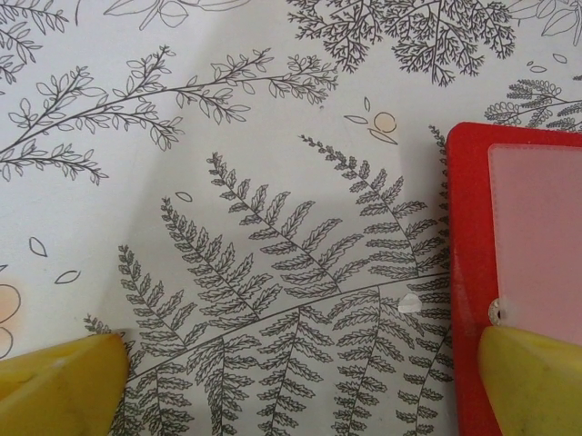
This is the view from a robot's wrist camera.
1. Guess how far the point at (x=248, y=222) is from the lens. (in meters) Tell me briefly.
The camera is 0.11 m from the point at (x=248, y=222).
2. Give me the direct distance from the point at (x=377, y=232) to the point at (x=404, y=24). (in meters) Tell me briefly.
Straight line: 0.08 m.
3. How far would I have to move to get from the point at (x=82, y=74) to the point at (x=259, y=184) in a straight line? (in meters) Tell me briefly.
My estimate is 0.07 m.
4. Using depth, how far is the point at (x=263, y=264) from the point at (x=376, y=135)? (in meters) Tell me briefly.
Around 0.06 m, point to point.
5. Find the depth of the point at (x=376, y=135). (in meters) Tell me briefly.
It's 0.11 m away.
